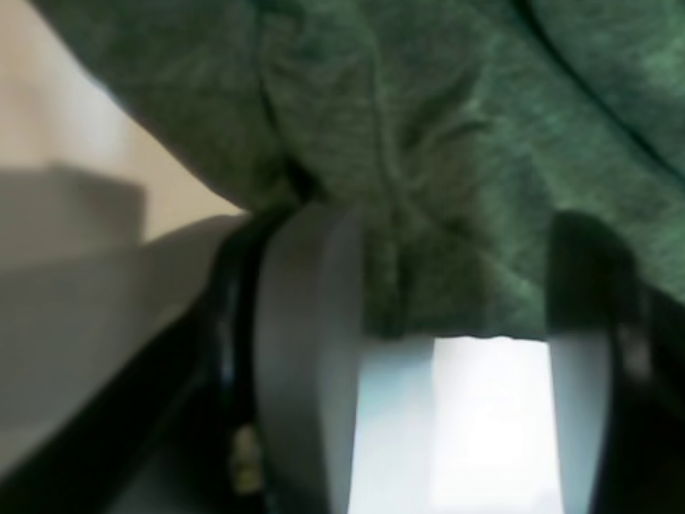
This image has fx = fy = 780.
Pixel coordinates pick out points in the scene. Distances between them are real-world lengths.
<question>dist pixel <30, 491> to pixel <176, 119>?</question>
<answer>Somewhere around 8.7 cm.</answer>
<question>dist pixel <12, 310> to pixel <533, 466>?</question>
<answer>Somewhere around 11.6 cm.</answer>
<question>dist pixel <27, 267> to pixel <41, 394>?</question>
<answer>Somewhere around 2.5 cm.</answer>
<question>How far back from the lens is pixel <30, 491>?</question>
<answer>That's 6.9 cm.</answer>
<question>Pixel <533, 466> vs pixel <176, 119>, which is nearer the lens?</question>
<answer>Pixel <176, 119>, I think.</answer>
